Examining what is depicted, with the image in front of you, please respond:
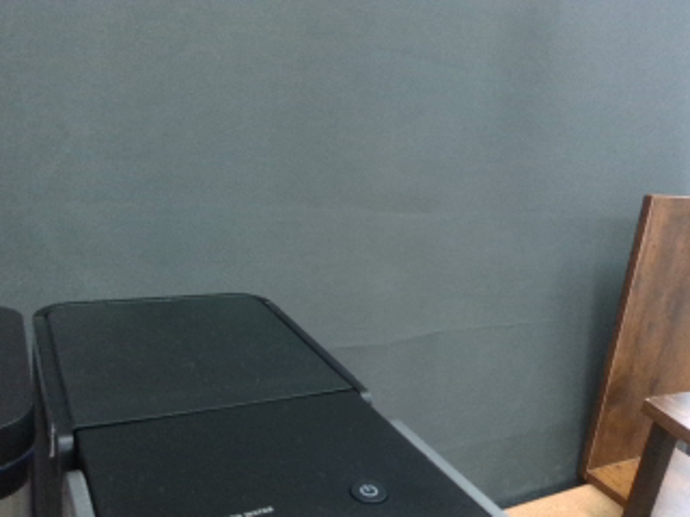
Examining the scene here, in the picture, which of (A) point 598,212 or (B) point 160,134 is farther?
(A) point 598,212

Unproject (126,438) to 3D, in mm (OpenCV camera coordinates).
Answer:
(-75, 59, 217)

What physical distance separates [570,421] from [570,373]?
0.202 feet

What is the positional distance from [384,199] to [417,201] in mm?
37

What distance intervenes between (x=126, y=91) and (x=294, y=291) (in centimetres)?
20.9

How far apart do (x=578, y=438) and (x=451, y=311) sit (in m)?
0.281

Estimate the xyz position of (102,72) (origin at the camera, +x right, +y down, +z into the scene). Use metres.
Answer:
(-0.171, -0.126, 0.449)

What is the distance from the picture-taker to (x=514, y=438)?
752 millimetres

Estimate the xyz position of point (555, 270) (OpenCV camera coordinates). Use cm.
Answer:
(22.3, 1.4, 74.0)

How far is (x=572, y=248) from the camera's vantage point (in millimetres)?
746

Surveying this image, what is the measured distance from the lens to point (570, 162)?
0.716 metres

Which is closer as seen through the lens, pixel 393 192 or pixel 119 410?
pixel 119 410

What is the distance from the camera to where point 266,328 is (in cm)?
32.2

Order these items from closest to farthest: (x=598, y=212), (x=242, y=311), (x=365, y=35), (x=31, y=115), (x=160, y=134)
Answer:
(x=242, y=311), (x=31, y=115), (x=160, y=134), (x=365, y=35), (x=598, y=212)

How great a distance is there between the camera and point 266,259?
548 millimetres

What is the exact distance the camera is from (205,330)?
0.312 m

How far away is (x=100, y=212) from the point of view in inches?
18.38

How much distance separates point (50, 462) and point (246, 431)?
6.5 centimetres

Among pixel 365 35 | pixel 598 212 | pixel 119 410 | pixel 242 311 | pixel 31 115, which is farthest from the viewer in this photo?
pixel 598 212

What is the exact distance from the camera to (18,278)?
1.460 ft

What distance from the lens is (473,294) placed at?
683 mm

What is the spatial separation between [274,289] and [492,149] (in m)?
0.263

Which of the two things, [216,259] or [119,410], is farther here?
[216,259]
